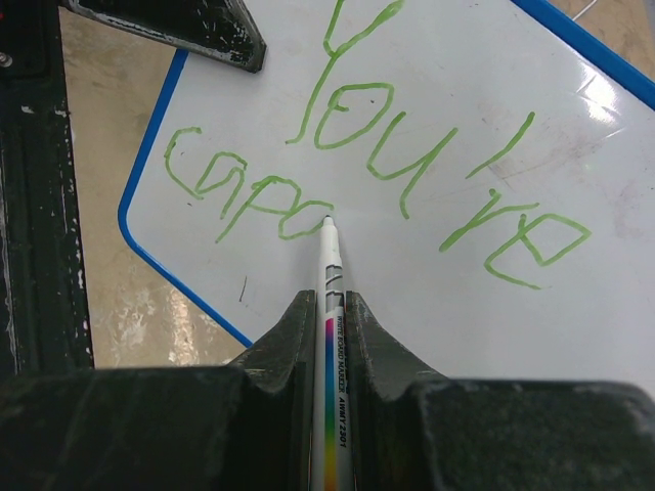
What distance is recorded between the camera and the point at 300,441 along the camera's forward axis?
0.066 m

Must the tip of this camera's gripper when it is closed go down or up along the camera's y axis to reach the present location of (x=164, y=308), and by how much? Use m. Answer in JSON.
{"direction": "down", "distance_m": 0.038}

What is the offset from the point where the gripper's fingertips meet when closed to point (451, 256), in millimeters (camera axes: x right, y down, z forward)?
(48, -16, 13)

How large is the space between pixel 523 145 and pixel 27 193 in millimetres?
436

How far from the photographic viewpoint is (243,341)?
21.8 centimetres

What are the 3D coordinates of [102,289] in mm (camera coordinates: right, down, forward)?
(-226, 37, 388)

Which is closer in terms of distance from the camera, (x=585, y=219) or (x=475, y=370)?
(x=585, y=219)

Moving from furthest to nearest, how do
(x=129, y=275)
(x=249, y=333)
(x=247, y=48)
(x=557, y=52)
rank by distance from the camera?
(x=129, y=275), (x=249, y=333), (x=247, y=48), (x=557, y=52)

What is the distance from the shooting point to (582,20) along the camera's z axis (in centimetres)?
50.2

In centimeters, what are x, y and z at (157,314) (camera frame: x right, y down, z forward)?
(-17.5, 6.1, 39.2)

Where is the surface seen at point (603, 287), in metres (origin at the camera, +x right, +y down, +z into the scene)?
(0.097, 0.013, 0.145)

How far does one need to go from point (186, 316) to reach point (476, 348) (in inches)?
12.15

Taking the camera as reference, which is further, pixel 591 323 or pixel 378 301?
pixel 378 301

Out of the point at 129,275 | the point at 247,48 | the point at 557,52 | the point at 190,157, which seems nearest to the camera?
the point at 557,52

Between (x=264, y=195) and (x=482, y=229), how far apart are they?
96 millimetres

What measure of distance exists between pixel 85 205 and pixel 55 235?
0.039 m

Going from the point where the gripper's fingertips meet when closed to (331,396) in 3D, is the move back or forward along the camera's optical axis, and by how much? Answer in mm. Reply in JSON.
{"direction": "back", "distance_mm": 51}

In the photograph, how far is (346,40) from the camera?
0.150 m

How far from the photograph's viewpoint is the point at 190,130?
0.190 meters

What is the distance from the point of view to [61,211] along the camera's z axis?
0.387 meters

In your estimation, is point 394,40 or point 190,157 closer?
point 394,40

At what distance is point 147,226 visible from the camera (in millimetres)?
221

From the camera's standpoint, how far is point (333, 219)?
0.177 metres

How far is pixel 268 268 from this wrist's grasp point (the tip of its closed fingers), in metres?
0.059

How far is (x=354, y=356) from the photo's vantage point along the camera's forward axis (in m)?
0.088

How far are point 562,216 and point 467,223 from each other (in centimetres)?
3.3

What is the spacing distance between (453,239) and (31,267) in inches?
15.67
